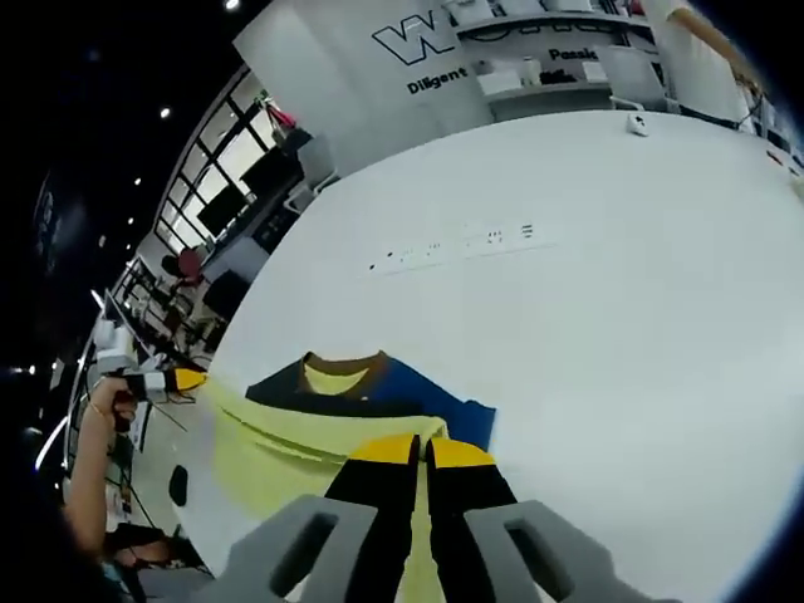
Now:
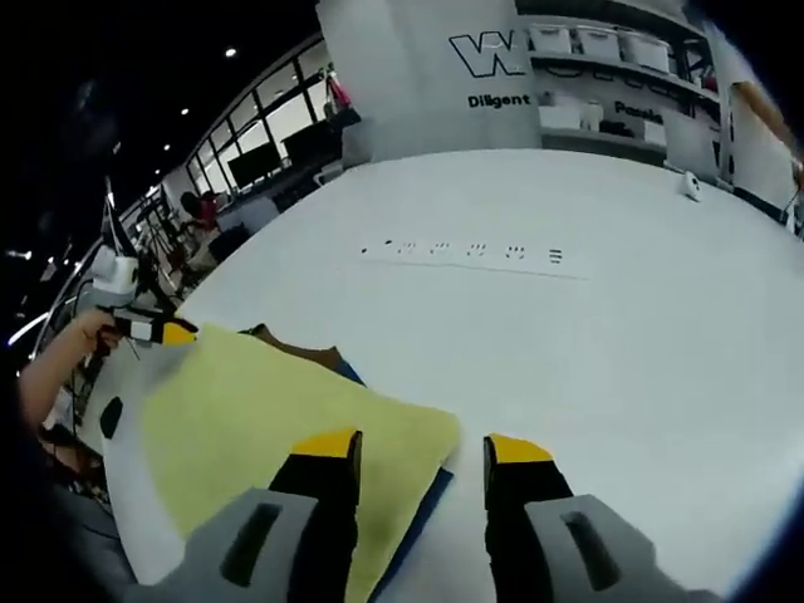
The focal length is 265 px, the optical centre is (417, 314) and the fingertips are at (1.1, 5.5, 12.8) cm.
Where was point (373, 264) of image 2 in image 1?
[379, 278]
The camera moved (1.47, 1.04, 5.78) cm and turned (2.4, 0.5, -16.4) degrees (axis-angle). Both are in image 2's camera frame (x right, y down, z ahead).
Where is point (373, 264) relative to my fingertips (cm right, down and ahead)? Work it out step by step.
Match in image 1: (379, 278)
Lens distortion: small
Without the rotation = (379, 278) rotated by (-2.4, -0.5, 16.4) degrees = (387, 280)
Shift in y = 280 - 264 = 16 px
Pixels from centre = 280 - 314 = -34 px
Depth = (focal length * move down - pixels from centre * move ahead) / shift = (265 * 1.04 - (-34) * 5.78) / 16 = (275.6 - (-196.52)) / 16 = 472.12 / 16 = 29.5 cm
Right of the camera ≈ -5.1 cm
Down from the camera ≈ -5.8 cm
From the fingertips = (right, down, depth) - fingertips = (-5.1, -5.8, 29.5) - (1.1, 5.5, 12.8) = (-6.2, -11.3, 16.7) cm
If I closed now, would that point be between the fingertips? no
